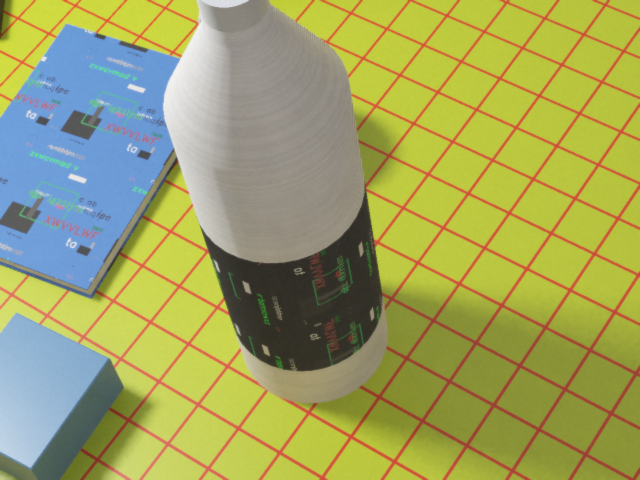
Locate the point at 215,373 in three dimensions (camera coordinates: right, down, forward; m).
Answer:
(-0.062, 0.079, 0.883)

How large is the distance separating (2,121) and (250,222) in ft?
1.127

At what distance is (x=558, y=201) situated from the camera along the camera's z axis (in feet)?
3.021

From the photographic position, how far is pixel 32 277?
93.5 centimetres

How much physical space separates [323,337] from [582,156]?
236mm

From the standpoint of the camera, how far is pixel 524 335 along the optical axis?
87.3 centimetres

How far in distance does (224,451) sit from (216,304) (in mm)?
99

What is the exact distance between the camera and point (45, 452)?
82.8 cm

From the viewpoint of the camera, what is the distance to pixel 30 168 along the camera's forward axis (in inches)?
38.08

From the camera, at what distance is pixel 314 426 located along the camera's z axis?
0.857 m

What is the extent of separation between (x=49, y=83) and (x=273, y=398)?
286mm

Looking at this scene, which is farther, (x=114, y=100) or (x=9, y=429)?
(x=114, y=100)

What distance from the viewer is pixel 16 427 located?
0.836m

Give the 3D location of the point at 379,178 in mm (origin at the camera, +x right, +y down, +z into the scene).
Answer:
(38, -39, 946)

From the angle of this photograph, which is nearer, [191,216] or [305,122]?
[305,122]

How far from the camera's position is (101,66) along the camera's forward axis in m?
1.008

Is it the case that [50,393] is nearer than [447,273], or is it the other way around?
[50,393]
